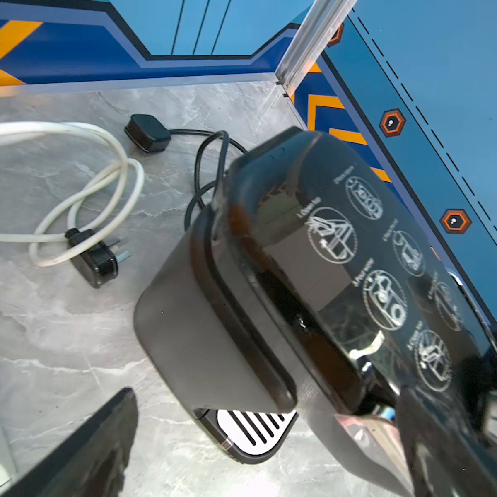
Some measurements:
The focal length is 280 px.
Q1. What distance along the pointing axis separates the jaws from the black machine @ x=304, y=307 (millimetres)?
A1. 20

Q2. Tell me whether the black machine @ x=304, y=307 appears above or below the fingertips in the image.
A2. above

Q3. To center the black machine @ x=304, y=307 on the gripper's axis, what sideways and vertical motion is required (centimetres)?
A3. 1.3 right, 2.2 up

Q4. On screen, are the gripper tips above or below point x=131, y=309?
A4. below

